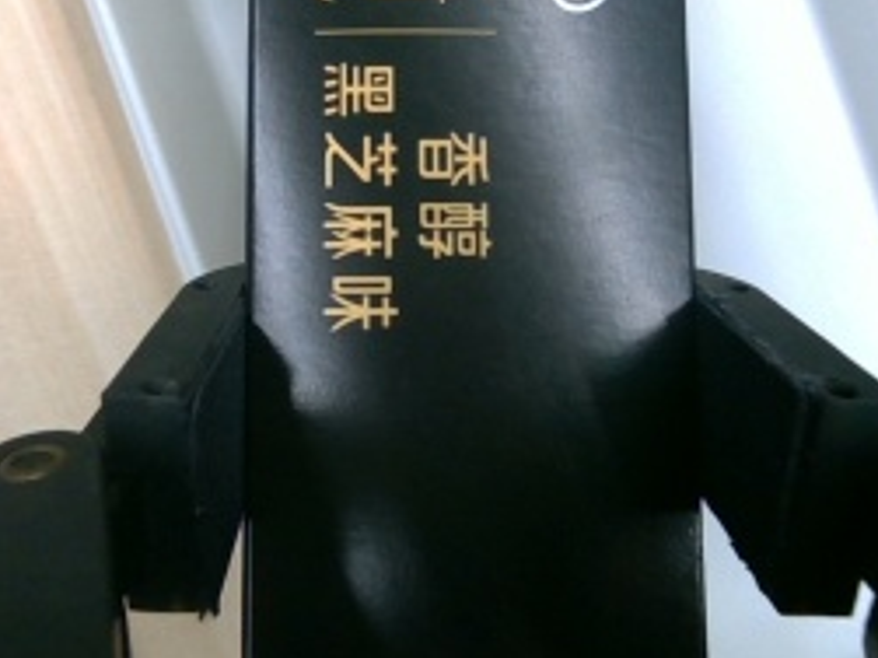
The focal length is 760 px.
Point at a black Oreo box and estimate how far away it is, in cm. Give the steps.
Pixel: (473, 432)
Edge pixels: (253, 273), (687, 273)
Size in pixels = 687 - 253 = 434 px
Physical size ~ 5.2 cm
Distance = focal length * physical size / size in pixels = 760 * 5.2 / 434 = 9.1 cm
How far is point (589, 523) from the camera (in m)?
0.088
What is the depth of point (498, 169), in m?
0.091
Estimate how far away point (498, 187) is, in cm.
9.0
